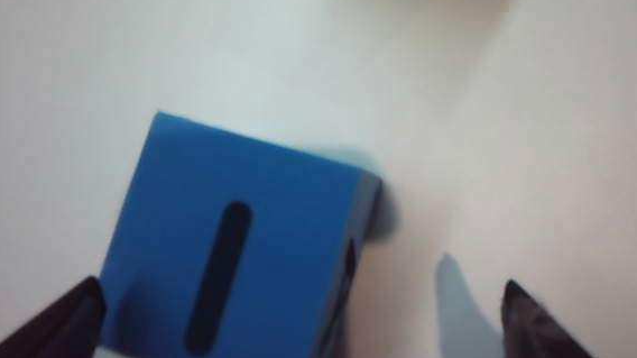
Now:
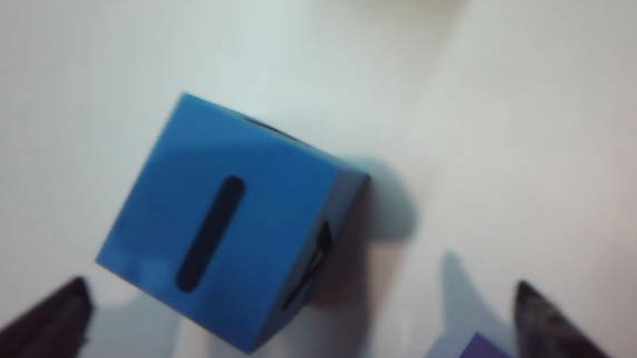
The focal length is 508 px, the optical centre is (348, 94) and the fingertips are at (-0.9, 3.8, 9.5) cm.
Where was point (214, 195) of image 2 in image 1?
[217, 229]
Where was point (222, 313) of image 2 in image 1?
out of view
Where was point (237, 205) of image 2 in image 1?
[245, 237]
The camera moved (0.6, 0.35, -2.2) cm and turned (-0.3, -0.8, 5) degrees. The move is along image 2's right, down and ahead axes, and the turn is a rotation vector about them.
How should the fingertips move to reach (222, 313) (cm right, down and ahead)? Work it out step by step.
In image 1: out of view, so can't triangulate
Depth ~ 12.6 cm
Right of the camera = (x - centre x) * depth / focal length = (222 - 348) * 12.6 / 508 = -3.1 cm
Down from the camera = (y - centre y) * depth / focal length = (313 - 94) * 12.6 / 508 = 5.4 cm
Offset = (right, down, depth) - fingertips = (-3.1, 5.4, 12.6) - (-0.9, 3.8, 9.5) = (-2.2, 1.6, 3.1) cm
Would the fingertips close on that exact spot? no
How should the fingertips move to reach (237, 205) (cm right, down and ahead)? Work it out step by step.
In image 1: (245, 237)
Lens distortion: small
With the camera's turn undone = (245, 237) rotated by (0.3, 0.8, -5) degrees = (265, 242)
Disparity in y = 242 - 205 = 37 px
Pixels from centre = 242 - 94 = 148 px
Depth = (focal length * move down - pixels from centre * move ahead) / disparity = (508 * 0.35 - 148 * (-2.2)) / 37 = (177.8 - (-325.6)) / 37 = 503.4 / 37 = 13.6 cm
Right of the camera = (x - centre x) * depth / focal length = (237 - 348) * 13.6 / 508 = -3.0 cm
Down from the camera = (y - centre y) * depth / focal length = (205 - 94) * 13.6 / 508 = 3.0 cm
Offset = (right, down, depth) - fingertips = (-3.0, 3.0, 13.6) - (-0.9, 3.8, 9.5) = (-2.1, -0.8, 4.1) cm
Would the fingertips close on that exact spot? no
